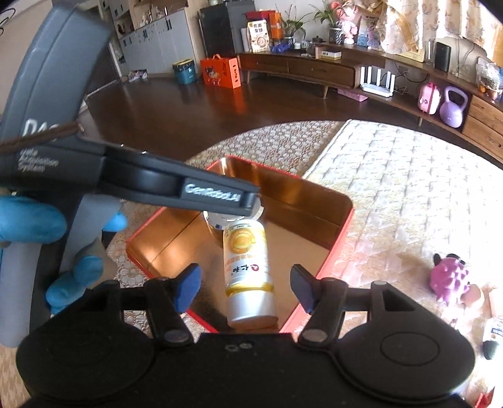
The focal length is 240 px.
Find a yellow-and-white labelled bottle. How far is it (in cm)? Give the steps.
Position in the image: (249, 276)
Endpoints: (224, 277), (269, 271)
Apparent size = sqrt((269 - 224)**2 + (277 - 271)**2) = 45 px
True size ~ 4.0 cm
Depth = focal length * true size / apparent size = 240 * 4.0 / 45 = 21.3 cm
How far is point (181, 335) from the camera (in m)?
0.06
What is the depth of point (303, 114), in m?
1.51
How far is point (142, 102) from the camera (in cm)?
232.3
